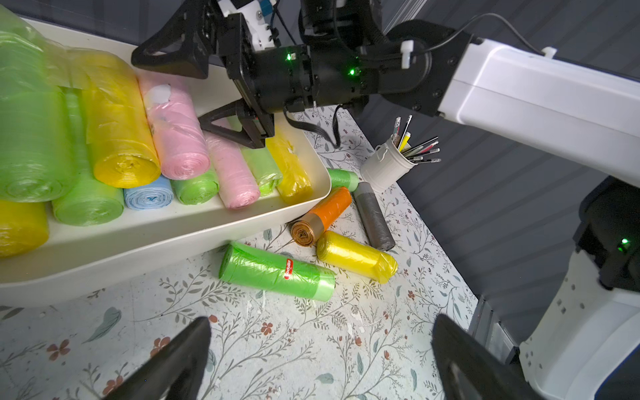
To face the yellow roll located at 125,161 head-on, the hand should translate seventeen centimetres left and three centimetres up.
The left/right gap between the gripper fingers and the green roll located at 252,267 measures eight centimetres left.
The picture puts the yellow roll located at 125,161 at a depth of twenty centimetres.
